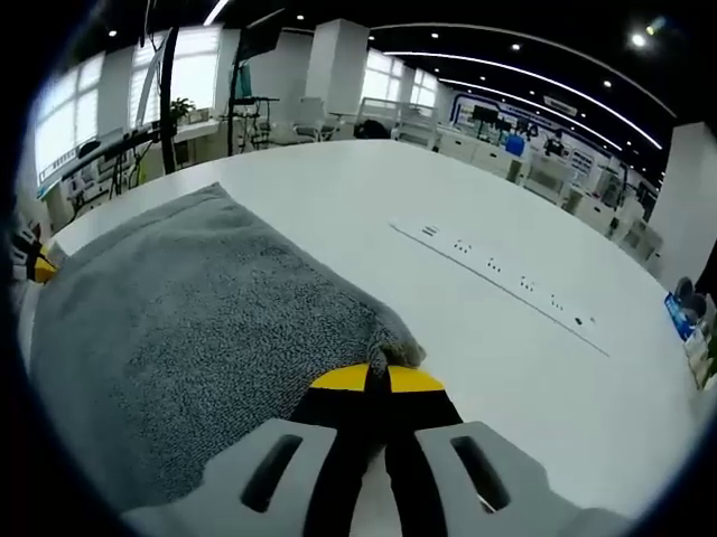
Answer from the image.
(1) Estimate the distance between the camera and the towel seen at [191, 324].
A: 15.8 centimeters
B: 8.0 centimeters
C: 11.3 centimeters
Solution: C
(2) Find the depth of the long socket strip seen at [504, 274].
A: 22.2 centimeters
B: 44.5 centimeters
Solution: A
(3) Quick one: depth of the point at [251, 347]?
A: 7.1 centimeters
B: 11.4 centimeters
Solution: B
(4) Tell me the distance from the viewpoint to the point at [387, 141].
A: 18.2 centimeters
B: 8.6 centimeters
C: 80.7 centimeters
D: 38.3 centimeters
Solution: C
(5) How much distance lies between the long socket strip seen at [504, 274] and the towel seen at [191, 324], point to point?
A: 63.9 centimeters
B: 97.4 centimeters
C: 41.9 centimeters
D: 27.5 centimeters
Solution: D
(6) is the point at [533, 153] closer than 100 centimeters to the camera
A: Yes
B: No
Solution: B
